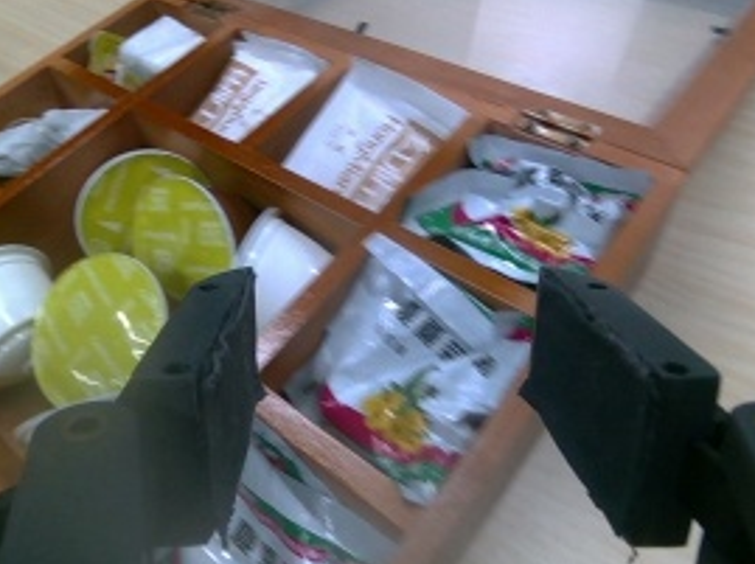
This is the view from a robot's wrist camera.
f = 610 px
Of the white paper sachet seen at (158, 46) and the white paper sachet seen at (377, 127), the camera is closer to the white paper sachet seen at (377, 127).
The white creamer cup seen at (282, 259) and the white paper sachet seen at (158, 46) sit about 6 in from each other.
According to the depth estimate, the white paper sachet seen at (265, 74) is 10 in from the camera.
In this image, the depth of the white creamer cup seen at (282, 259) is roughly 8 in.
